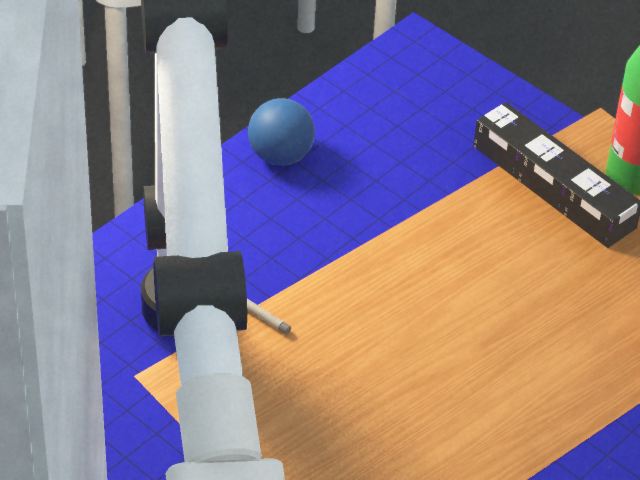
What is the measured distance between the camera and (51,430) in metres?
1.166

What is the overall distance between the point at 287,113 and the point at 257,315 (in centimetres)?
22.2

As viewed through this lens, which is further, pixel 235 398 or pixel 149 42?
pixel 149 42

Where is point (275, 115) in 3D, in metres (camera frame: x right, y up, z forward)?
(-0.044, 0.122, 1.984)

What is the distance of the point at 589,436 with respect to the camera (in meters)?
1.805

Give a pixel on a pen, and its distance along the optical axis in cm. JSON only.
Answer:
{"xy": [268, 317], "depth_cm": 187.6}

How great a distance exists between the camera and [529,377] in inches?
72.81

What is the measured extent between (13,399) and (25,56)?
18.5 centimetres

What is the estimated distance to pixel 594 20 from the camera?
11.041 ft

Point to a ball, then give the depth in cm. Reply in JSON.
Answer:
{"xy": [281, 132], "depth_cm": 198.0}

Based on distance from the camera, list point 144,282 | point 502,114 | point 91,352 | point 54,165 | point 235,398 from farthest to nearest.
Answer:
point 502,114 > point 144,282 > point 91,352 > point 235,398 > point 54,165

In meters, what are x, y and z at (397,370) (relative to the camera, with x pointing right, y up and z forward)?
(0.071, -0.119, 1.849)

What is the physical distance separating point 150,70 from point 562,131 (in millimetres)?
1279

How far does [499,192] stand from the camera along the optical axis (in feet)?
6.606

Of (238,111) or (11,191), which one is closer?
(11,191)

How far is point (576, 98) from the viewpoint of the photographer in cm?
323.0

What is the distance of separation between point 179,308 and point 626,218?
67.6 cm

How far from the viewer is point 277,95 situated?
10.523ft

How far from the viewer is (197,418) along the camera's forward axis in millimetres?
1375
